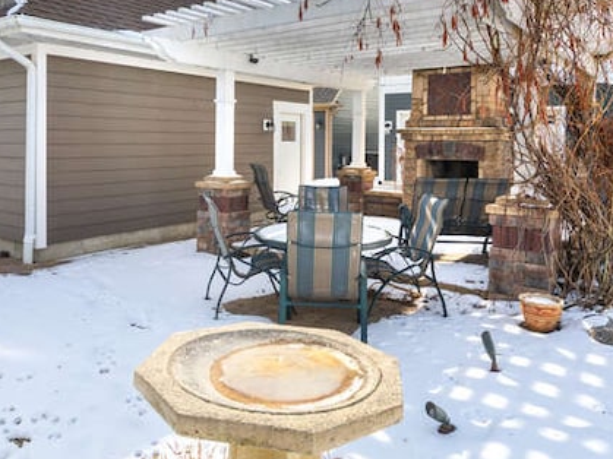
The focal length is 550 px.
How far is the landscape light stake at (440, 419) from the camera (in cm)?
256.6
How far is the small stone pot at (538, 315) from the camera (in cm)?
377.9
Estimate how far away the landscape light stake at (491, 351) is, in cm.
316.6
